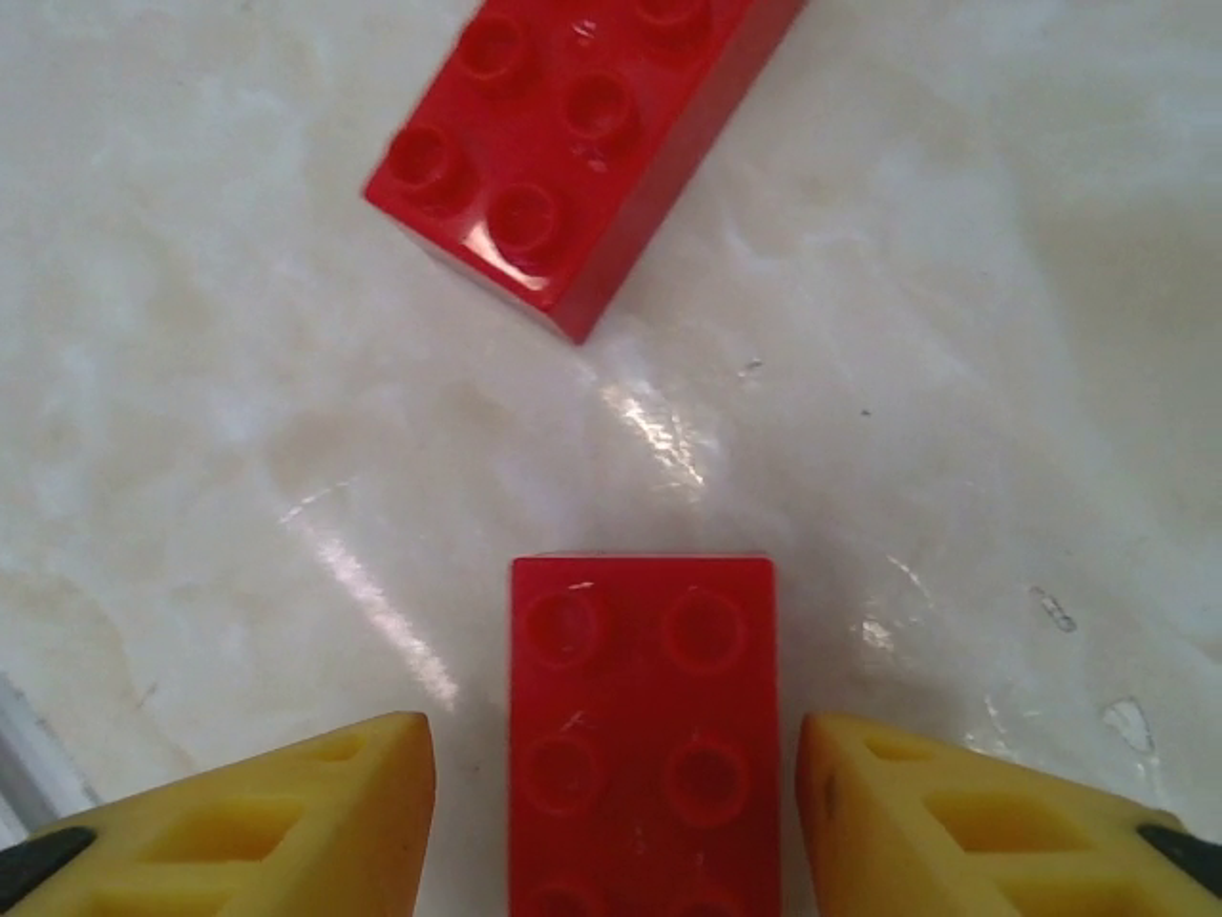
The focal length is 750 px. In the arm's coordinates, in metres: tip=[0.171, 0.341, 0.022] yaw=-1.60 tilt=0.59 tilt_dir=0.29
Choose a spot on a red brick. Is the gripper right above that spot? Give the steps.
Red brick: pixel (646, 688)
Where the gripper would land: (616, 750)
Gap right in the picture ≈ 0.006 m
Gap up in the picture ≈ 0.009 m
Picture right, in the arm's axes = (cos(yaw), sin(yaw)) = (cos(-1.60), sin(-1.60)) = (-0.029, -1.000)
Picture up, in the arm's axes = (-sin(yaw), cos(yaw)) = (1.000, -0.029)
Move = gap right * picture right + gap up * picture up = 0.006 * (-0.029, -1.000) + 0.009 * (1.000, -0.029) = (0.009, -0.006) m
Target = tip + move = (0.171, 0.341) + (0.009, -0.006) = (0.180, 0.335) m
Length of the move = sqrt(0.009^2 + (-0.006)^2) = 0.011 m
Lined up (within 0.02 m)? 0.011 < 0.02, so yes
